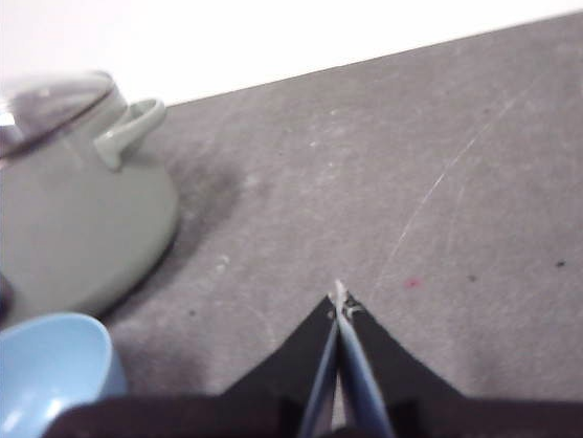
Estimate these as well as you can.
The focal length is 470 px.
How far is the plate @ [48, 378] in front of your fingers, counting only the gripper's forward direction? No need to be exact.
Approximately 0.11 meters.

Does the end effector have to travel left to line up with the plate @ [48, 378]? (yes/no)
Yes.

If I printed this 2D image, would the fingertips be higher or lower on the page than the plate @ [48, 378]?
Higher.

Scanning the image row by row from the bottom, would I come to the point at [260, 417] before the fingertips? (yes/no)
Yes.

